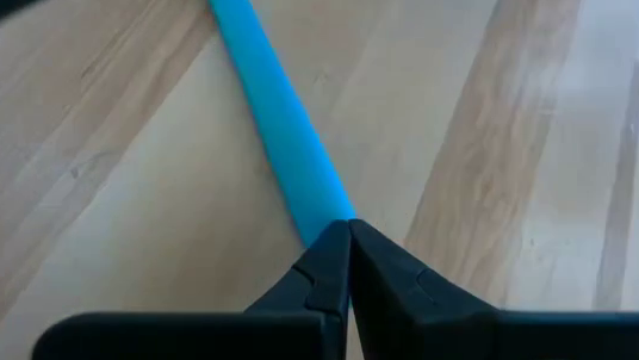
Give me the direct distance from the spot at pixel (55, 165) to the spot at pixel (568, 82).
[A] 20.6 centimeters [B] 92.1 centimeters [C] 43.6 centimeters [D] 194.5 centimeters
[A] 20.6 centimeters
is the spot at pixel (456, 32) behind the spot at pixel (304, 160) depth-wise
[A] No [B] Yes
[B] Yes
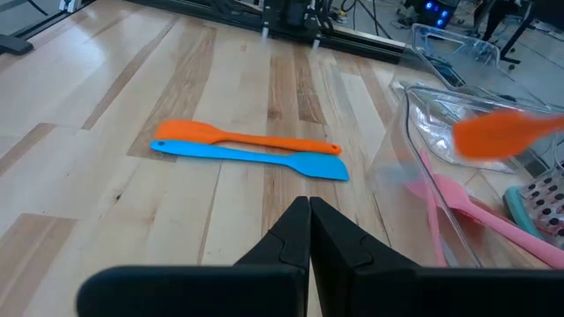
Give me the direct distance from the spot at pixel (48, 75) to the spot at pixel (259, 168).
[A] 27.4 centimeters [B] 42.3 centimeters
[A] 27.4 centimeters
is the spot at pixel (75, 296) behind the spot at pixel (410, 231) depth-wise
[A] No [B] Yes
[A] No
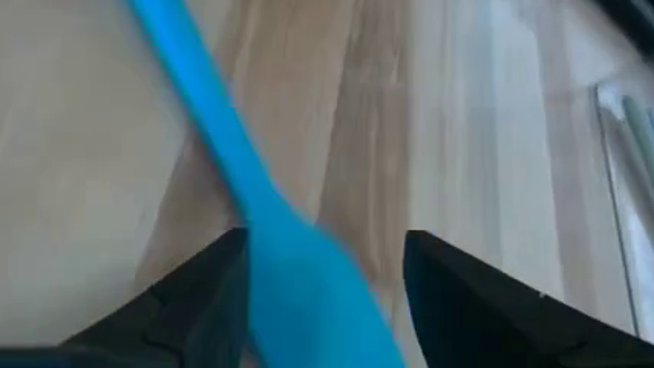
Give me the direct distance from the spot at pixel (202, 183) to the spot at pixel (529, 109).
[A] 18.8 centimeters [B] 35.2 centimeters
[A] 18.8 centimeters
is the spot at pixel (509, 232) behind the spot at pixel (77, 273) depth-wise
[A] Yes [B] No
[A] Yes
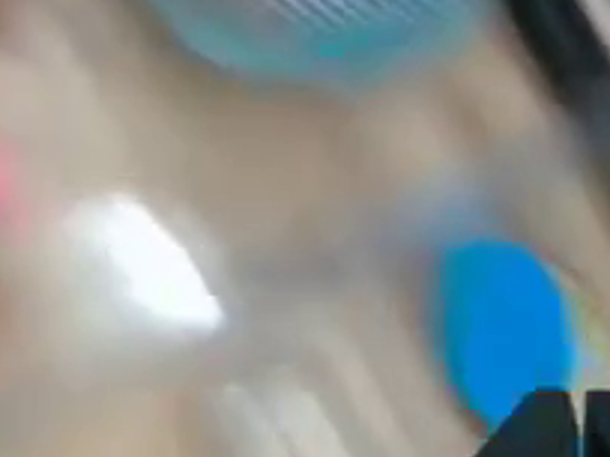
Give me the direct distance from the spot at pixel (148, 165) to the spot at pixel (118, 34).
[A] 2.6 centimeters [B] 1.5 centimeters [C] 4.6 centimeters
[C] 4.6 centimeters
